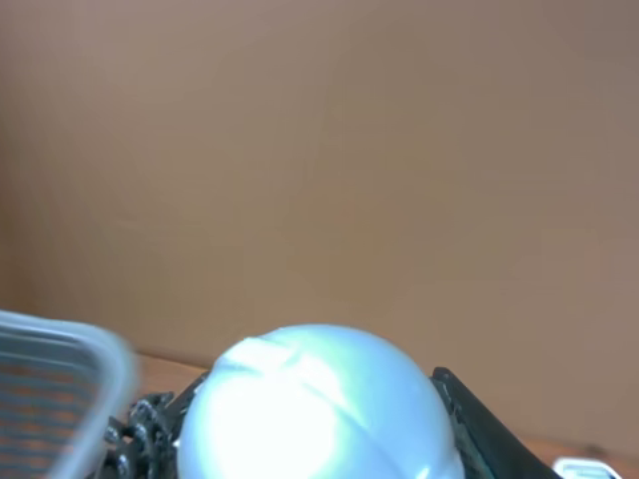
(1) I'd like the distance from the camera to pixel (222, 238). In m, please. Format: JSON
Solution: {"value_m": 0.587}
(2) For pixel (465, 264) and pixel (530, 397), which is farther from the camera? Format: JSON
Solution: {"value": "pixel (530, 397)"}
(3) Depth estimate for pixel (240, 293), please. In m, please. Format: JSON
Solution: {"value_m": 0.627}
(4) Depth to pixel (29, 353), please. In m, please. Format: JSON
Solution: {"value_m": 0.353}
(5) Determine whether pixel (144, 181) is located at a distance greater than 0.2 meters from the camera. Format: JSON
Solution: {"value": true}
